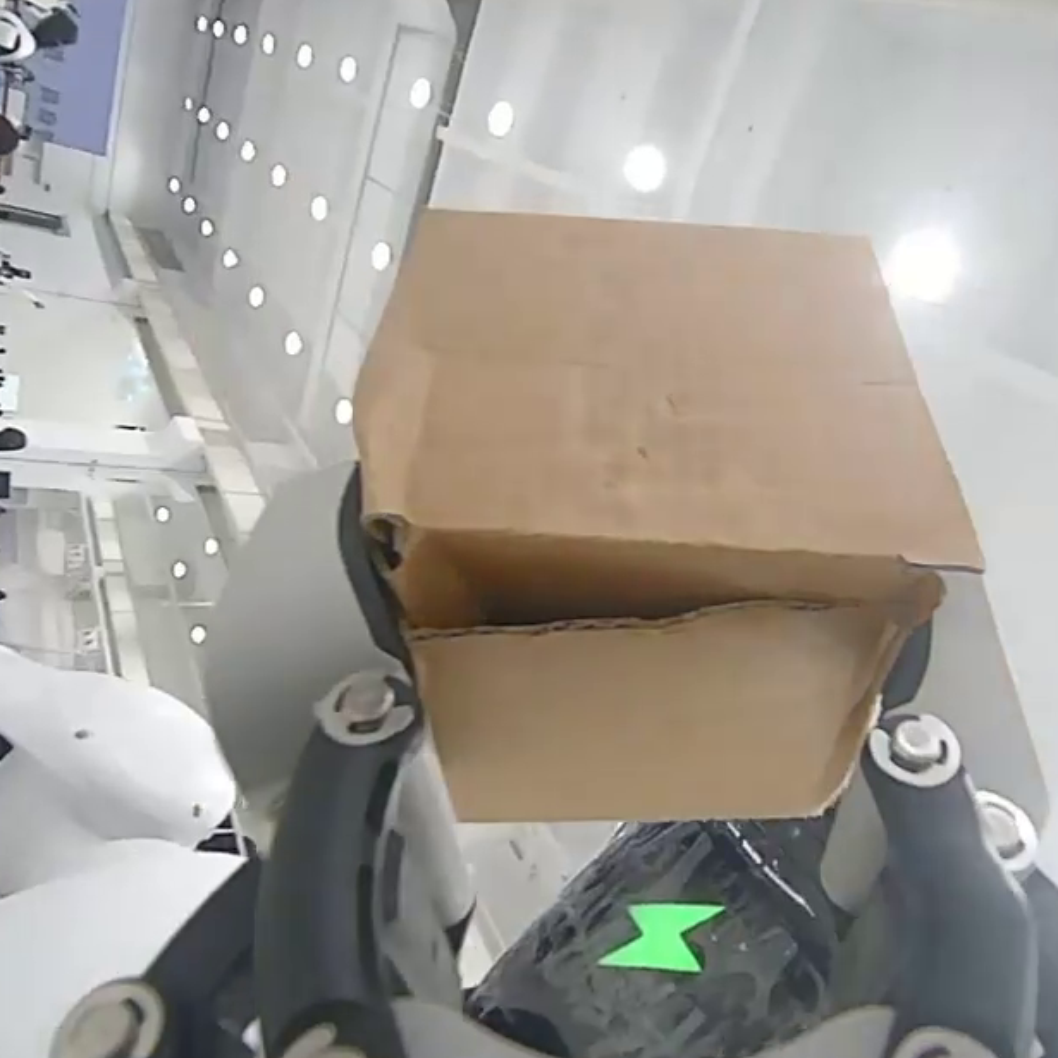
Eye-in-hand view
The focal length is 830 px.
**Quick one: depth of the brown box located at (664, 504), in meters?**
about 0.099 meters

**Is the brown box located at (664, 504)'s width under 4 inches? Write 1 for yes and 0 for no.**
1

